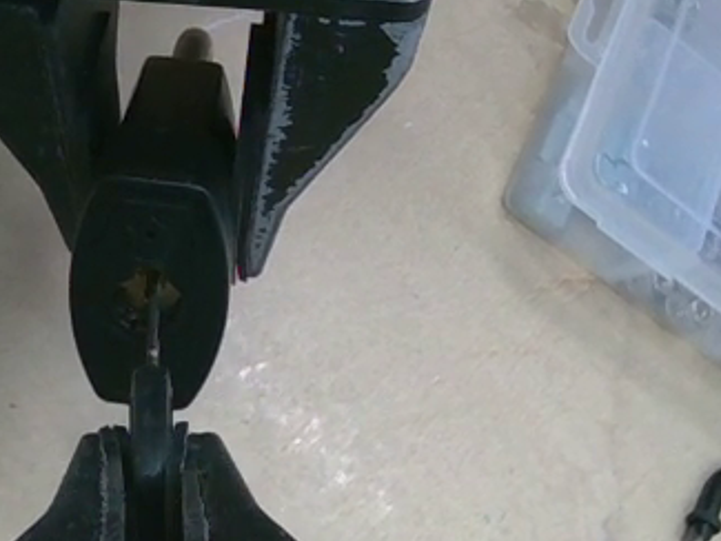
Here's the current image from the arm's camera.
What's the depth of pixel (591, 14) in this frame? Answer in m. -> ~0.320 metres
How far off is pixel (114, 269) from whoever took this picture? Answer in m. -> ~0.169 metres
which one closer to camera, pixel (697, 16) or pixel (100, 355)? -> pixel (100, 355)
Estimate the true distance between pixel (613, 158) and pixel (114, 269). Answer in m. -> ~0.182 metres
